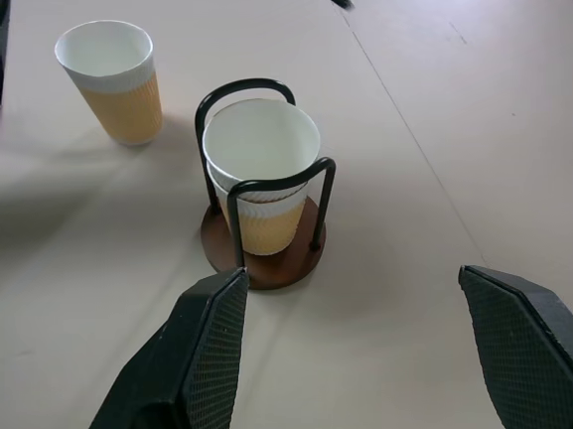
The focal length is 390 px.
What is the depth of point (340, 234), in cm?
34.7
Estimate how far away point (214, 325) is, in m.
0.073
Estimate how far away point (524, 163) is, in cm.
42.4
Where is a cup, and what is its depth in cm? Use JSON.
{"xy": [104, 55], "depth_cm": 34.5}
